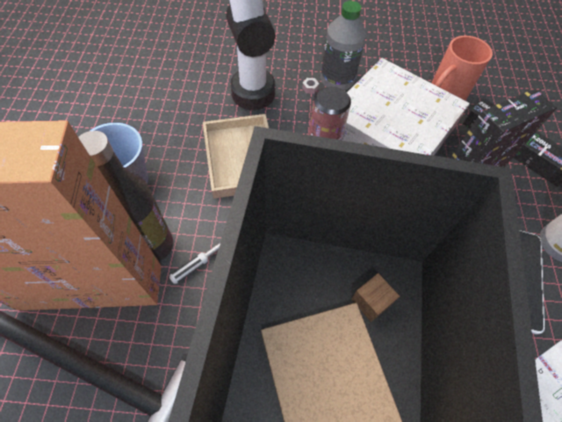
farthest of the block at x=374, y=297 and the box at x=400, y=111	the box
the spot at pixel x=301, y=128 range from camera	27.2 inches
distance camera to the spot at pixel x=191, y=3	33.7 inches
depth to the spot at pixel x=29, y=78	28.8 inches
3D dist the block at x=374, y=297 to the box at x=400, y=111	12.2 inches
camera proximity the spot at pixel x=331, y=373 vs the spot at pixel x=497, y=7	the spot at pixel x=331, y=373
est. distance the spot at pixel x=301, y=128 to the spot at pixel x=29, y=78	20.3 inches
